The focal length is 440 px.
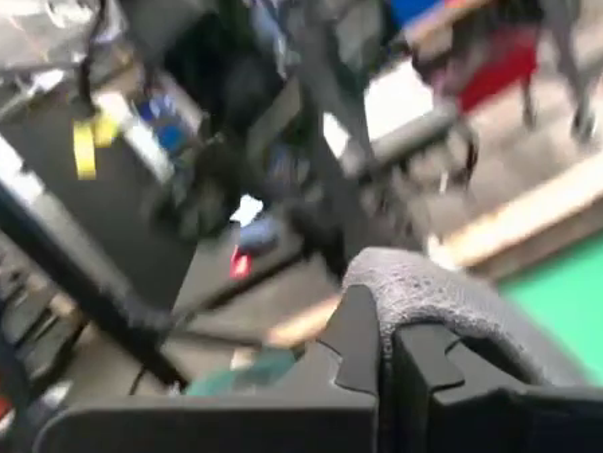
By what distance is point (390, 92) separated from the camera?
4.255 ft

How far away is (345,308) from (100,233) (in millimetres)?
2947

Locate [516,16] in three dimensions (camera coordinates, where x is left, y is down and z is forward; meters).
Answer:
(-1.562, -1.523, 3.070)

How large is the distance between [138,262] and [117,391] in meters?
0.793

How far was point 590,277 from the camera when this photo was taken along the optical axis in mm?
555

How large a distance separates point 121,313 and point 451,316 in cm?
55.7

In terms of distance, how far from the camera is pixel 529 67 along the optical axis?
291.4 cm

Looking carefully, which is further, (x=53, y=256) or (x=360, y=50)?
(x=53, y=256)

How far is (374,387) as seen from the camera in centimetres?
6.1

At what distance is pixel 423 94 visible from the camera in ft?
3.749

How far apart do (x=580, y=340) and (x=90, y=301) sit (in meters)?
0.590

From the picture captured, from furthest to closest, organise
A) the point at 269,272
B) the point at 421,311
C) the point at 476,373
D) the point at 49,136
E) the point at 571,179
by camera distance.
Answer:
the point at 49,136 → the point at 269,272 → the point at 571,179 → the point at 421,311 → the point at 476,373

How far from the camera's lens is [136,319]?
0.583 meters

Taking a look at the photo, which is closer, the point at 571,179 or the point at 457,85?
the point at 571,179

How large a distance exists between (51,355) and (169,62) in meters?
3.778

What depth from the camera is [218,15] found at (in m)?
0.225

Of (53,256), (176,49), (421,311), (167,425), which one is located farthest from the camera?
(53,256)

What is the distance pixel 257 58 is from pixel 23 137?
9.435ft

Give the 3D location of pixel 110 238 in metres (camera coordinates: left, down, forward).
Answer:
(1.176, 0.076, 2.791)

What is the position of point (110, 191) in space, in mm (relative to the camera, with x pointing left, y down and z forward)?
(1184, -217, 2812)

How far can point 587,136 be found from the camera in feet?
8.850

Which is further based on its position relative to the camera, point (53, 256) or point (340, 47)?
point (53, 256)

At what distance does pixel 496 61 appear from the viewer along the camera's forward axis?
2882 millimetres
